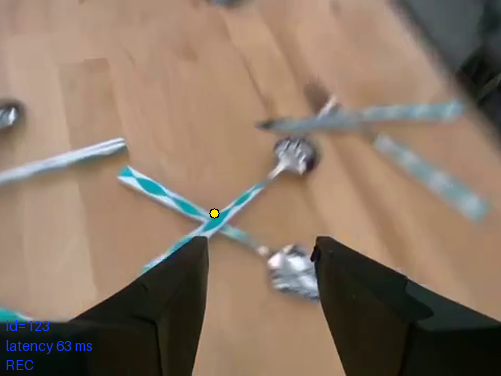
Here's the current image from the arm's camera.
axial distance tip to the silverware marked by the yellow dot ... 168 mm
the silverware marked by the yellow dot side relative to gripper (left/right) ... left
